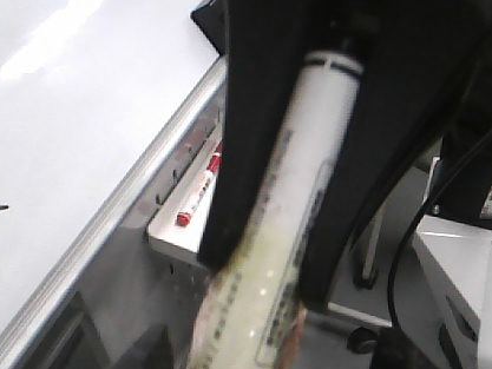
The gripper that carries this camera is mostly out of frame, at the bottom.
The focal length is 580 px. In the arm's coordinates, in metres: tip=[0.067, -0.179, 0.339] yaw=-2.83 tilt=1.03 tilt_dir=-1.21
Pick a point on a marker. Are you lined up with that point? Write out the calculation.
Marker: at (262, 295)
Where the gripper would land if lowered straight down: (272, 367)
Gap right in the image ≈ -0.001 m
Gap up in the image ≈ 0.007 m
Image right, in the arm's axes = (cos(yaw), sin(yaw)) = (cos(-2.83), sin(-2.83)) = (-0.952, -0.307)
Image up, in the arm's axes = (-sin(yaw), cos(yaw)) = (0.307, -0.952)
Move = gap right × image right + gap up × image up = -0.001 × (-0.952, -0.307) + 0.007 × (0.307, -0.952) = (0.003, -0.006) m
Goal = tip + move = (0.067, -0.179) + (0.003, -0.006) = (0.070, -0.185) m
Distance to move = √(0.003² + (-0.006)²) = 0.007 m
Lined up (within 0.02 m)? 0.007 < 0.02, so yes
